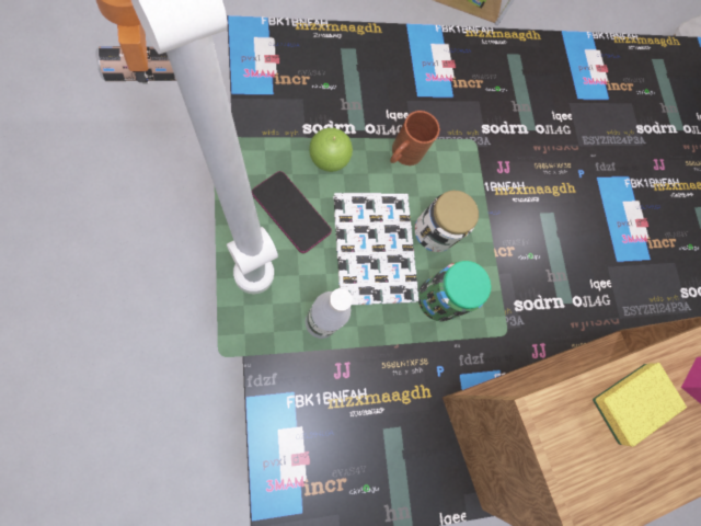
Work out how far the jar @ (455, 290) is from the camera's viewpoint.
31.1 inches.

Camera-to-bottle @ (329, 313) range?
27.8 inches.

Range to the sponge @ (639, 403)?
24.9 inches.

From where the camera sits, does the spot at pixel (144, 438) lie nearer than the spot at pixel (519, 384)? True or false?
False.

